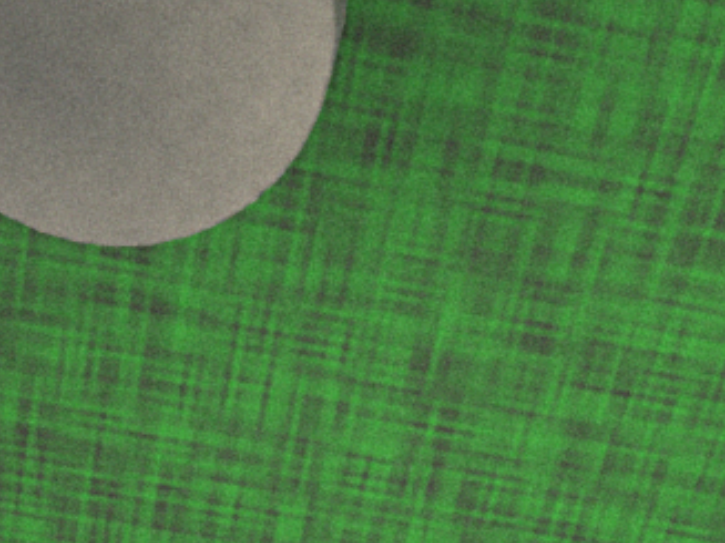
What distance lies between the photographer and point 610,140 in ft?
0.612

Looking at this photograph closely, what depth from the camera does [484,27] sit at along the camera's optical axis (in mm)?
180

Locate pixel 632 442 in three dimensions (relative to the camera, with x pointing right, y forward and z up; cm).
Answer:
(5.5, 20.6, -3.5)

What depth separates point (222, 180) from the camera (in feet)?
0.364

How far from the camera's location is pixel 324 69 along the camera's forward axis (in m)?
0.107

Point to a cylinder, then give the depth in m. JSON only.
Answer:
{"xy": [105, 7], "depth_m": 0.105}

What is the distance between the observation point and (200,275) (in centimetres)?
19.5

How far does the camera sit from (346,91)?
0.604 ft

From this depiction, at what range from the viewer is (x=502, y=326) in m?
0.198

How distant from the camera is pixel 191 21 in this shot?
0.347ft
